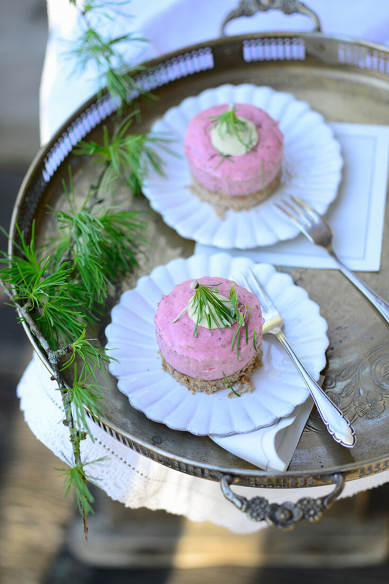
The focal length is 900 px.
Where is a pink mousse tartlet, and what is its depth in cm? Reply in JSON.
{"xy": [208, 344], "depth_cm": 64.8}
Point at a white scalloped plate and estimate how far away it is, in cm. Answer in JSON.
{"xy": [216, 405], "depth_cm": 66.3}
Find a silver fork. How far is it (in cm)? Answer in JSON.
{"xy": [317, 393], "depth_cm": 65.2}
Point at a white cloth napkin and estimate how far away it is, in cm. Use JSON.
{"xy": [270, 440], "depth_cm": 63.8}
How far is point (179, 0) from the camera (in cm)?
91.2
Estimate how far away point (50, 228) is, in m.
0.780
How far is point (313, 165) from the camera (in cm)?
79.0
